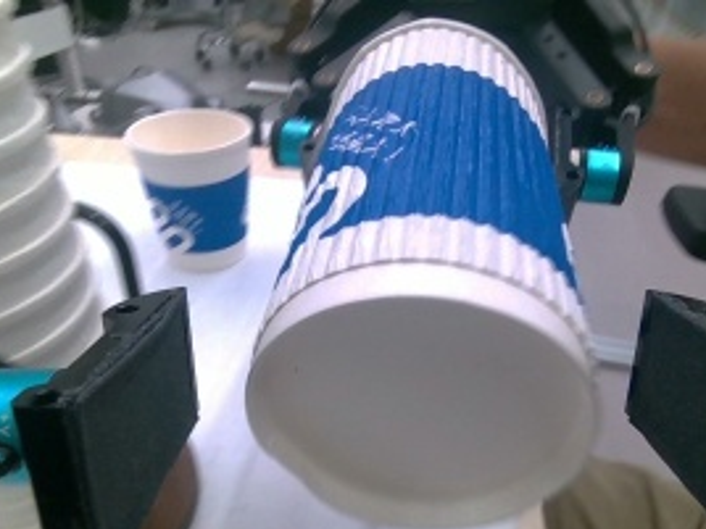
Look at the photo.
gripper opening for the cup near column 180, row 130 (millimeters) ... 62
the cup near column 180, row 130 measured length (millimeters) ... 110
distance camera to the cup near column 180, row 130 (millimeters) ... 396
